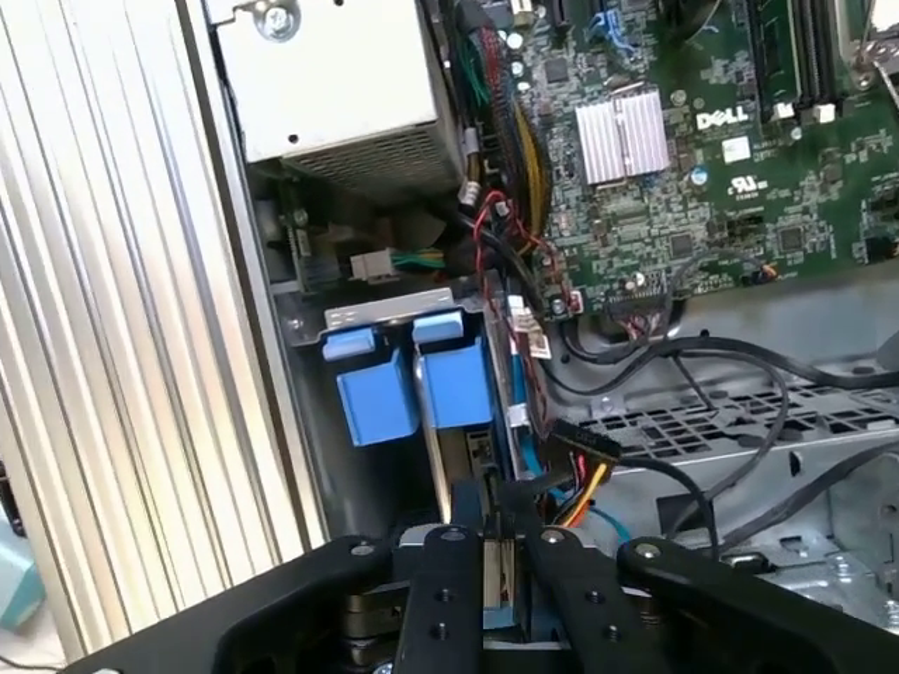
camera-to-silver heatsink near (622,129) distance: 12 inches
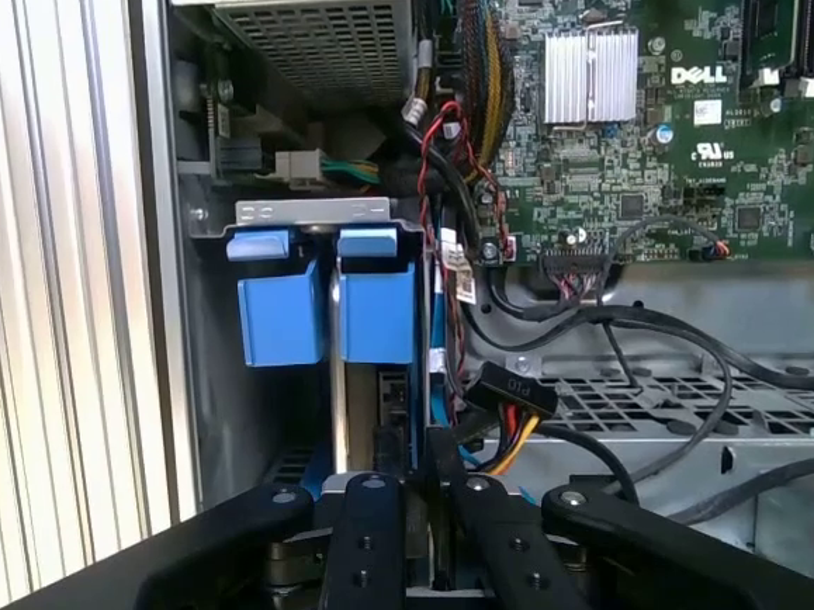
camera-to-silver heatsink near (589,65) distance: 11 inches
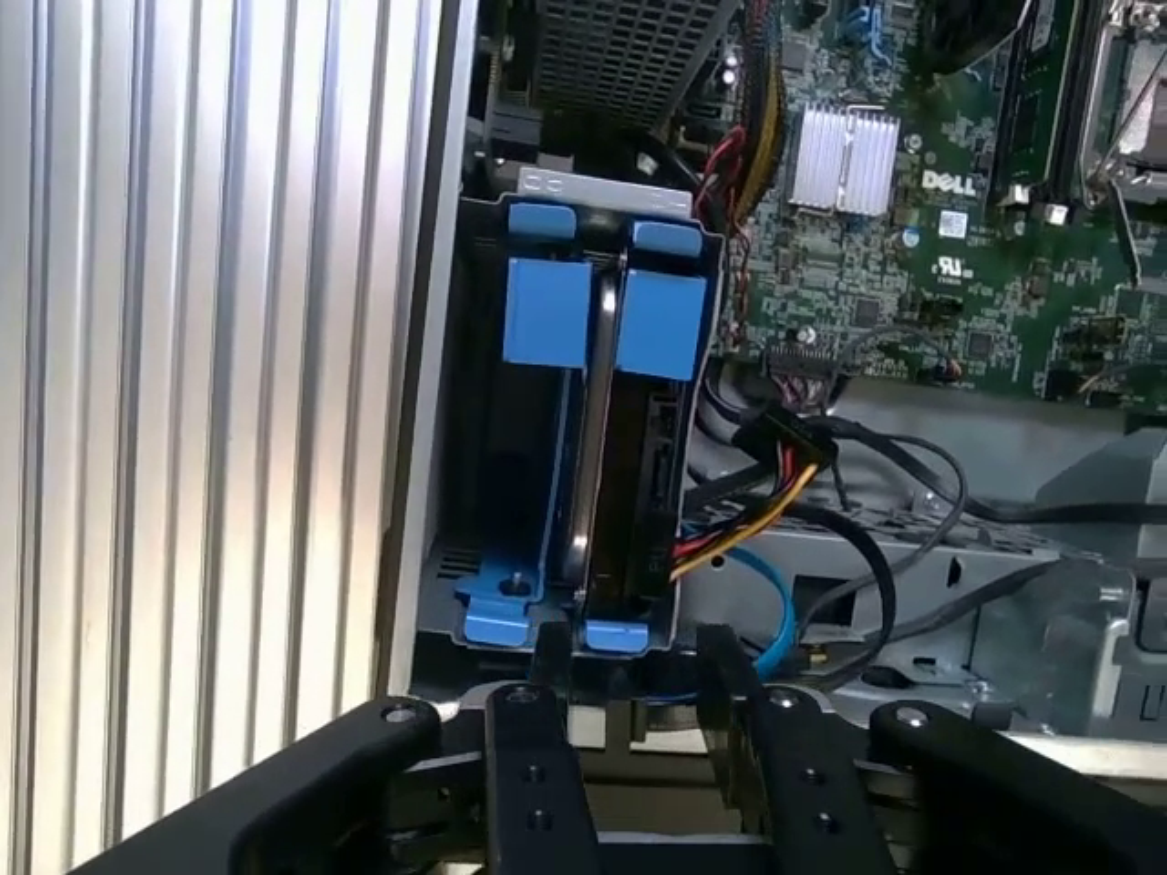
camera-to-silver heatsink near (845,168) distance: 13 inches
